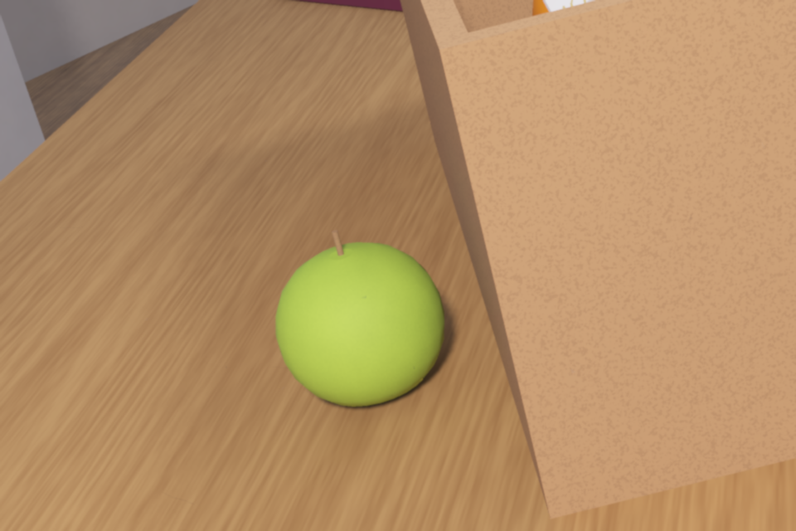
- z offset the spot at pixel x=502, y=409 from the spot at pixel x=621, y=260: 0.11 m
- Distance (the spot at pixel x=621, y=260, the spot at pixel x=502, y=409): 0.13 m
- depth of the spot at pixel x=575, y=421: 0.52 m
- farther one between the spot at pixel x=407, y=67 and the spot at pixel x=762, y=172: the spot at pixel x=407, y=67
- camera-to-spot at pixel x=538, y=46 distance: 0.46 m
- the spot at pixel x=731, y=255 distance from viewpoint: 0.50 m
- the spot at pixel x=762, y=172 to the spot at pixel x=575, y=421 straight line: 0.10 m
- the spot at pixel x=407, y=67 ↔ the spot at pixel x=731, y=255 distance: 0.57 m
